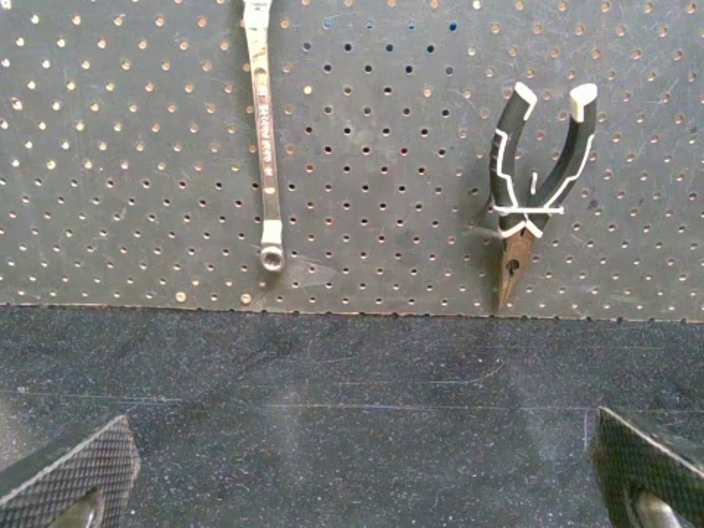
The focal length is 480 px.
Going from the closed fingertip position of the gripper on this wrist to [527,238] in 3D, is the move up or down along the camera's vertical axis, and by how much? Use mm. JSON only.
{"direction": "up", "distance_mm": 53}

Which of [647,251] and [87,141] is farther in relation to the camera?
[647,251]

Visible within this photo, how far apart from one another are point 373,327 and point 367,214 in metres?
0.087

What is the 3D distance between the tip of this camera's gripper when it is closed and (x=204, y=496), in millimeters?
187

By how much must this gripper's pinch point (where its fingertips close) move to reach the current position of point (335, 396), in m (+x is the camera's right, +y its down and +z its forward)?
(-0.011, 0.049, 0.208)

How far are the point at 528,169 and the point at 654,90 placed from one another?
90mm

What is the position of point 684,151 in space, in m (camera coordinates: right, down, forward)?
(0.226, -0.076, 0.321)

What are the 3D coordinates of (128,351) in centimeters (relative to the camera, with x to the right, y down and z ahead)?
(-16.0, 6.2, 33.8)

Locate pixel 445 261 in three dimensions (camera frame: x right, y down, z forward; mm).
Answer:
(70, -2, 360)

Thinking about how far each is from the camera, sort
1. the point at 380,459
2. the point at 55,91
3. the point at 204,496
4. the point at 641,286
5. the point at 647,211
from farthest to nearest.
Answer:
the point at 641,286 → the point at 647,211 → the point at 55,91 → the point at 380,459 → the point at 204,496

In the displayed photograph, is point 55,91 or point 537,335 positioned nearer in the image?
point 55,91

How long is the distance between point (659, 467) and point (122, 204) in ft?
1.166

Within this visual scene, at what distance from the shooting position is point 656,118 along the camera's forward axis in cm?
31.1

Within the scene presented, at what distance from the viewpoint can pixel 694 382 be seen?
320 mm

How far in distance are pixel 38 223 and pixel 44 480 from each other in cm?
34.1

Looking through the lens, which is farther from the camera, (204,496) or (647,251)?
(647,251)

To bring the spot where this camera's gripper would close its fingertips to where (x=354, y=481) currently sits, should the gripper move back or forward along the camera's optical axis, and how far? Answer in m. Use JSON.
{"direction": "forward", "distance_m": 0.157}

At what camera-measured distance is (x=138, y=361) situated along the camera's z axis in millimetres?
329

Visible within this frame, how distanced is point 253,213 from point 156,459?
0.172 m

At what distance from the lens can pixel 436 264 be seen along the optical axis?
1.186 ft

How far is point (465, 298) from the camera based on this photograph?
37.4 centimetres

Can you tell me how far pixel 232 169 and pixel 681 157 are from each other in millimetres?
309

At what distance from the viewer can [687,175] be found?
1.077 feet

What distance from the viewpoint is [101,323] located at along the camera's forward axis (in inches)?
14.45

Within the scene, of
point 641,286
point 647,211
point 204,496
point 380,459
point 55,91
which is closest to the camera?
point 204,496

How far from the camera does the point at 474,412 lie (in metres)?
0.295

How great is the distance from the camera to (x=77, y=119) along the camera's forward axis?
1.048 feet
